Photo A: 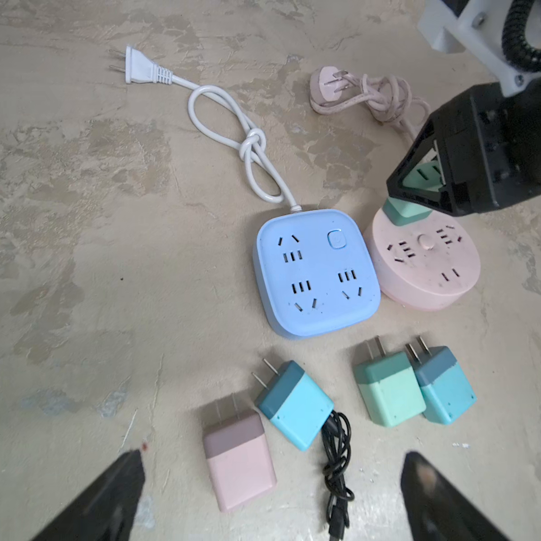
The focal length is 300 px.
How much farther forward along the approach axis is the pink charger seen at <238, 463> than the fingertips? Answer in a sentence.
Moving straight along its axis, the tool tip reaches the level of the pink charger seen at <238, 463> after 61 mm.
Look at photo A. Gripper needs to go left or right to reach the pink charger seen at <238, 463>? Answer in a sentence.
Measured against the claw, the pink charger seen at <238, 463> lies left.
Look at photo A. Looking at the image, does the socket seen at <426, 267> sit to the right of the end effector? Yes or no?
Yes
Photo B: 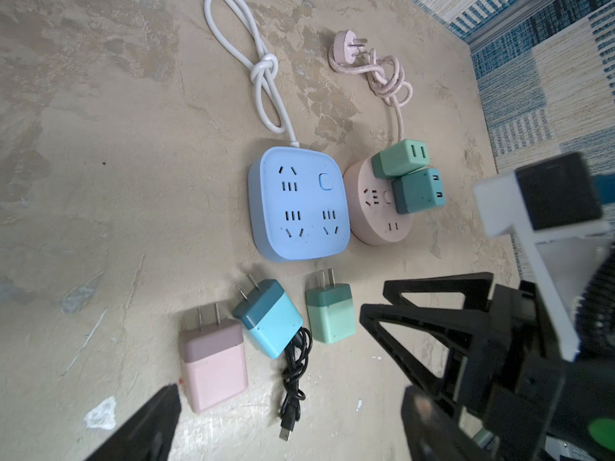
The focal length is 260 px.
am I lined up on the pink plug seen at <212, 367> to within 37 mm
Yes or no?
No
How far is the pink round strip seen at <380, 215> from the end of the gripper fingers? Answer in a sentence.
The distance separating the pink round strip seen at <380, 215> from the fingertips is 231 mm.
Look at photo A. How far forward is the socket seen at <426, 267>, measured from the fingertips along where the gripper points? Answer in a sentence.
The approach depth from the fingertips to the socket seen at <426, 267> is about 181 mm.
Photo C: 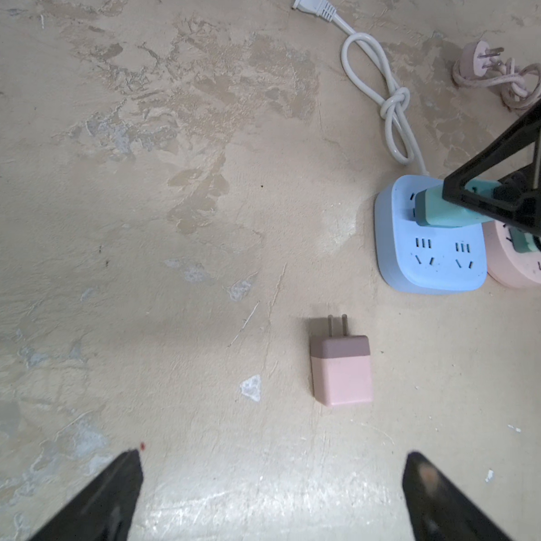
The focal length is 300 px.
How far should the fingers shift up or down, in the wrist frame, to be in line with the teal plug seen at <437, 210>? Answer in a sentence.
In the gripper frame, the vertical correction needed to align with the teal plug seen at <437, 210> is 17 mm up.
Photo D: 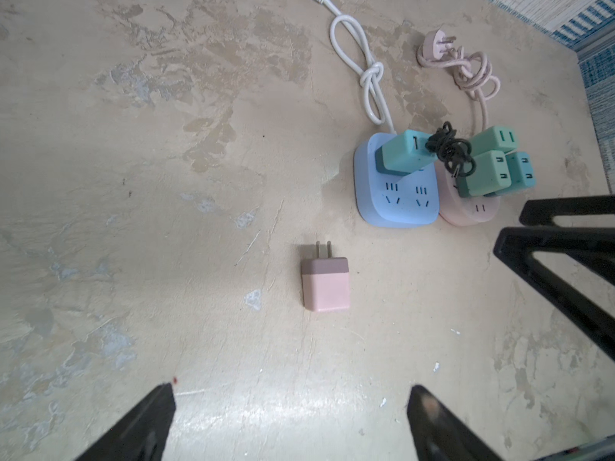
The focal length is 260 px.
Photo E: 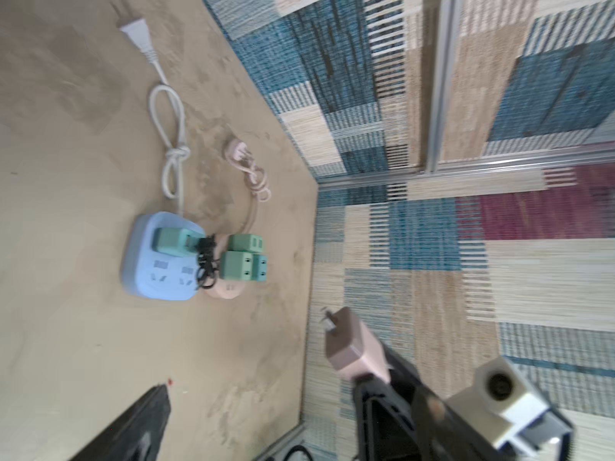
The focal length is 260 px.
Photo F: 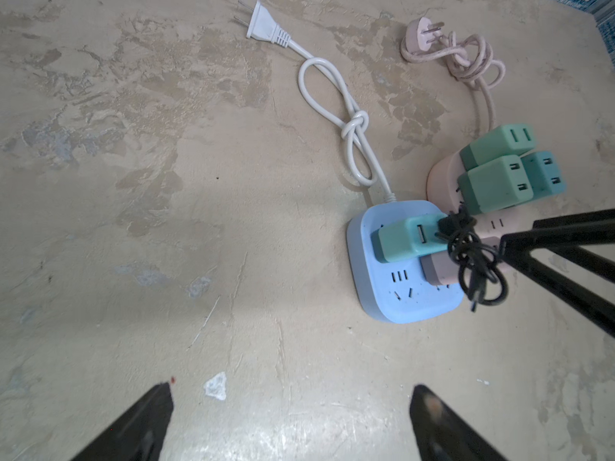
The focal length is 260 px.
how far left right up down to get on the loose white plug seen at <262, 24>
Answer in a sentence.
Lining the jaws up with the loose white plug seen at <262, 24> requires a translation of 25 mm left and 139 mm up.
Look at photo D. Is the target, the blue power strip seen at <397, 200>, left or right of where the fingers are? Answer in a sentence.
To bring the tool in line with the blue power strip seen at <397, 200>, nudge it right.
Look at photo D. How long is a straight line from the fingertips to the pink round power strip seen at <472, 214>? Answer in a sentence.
The pink round power strip seen at <472, 214> is located 328 mm from the end effector's fingertips.
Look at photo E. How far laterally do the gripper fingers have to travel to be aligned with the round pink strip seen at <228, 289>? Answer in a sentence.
Compared with the fingertips, the round pink strip seen at <228, 289> sits off to the side by 99 mm left.
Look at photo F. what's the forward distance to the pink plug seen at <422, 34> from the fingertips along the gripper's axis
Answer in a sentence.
The along-axis distance from the fingertips to the pink plug seen at <422, 34> works out to 308 mm.
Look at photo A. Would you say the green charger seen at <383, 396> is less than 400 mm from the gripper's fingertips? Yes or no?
Yes
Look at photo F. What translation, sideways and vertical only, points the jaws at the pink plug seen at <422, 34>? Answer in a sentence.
The planar move that aligns the end effector with the pink plug seen at <422, 34> is 163 mm right and 139 mm up.
